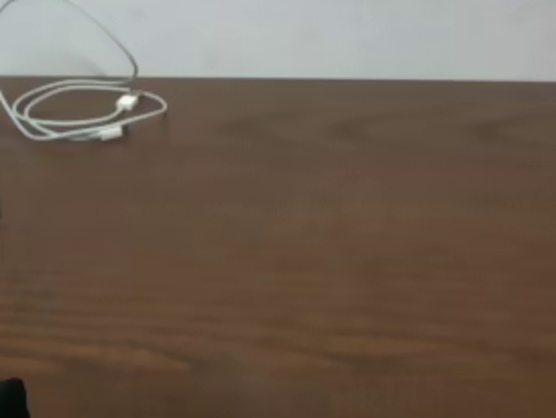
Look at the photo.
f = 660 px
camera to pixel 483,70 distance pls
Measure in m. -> 0.603 m
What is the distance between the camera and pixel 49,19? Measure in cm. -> 58.8 cm
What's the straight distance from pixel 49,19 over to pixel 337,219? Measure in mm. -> 336 mm
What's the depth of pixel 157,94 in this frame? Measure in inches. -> 23.0 in
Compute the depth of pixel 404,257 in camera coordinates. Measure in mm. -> 393 mm
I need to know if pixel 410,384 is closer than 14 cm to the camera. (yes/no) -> no
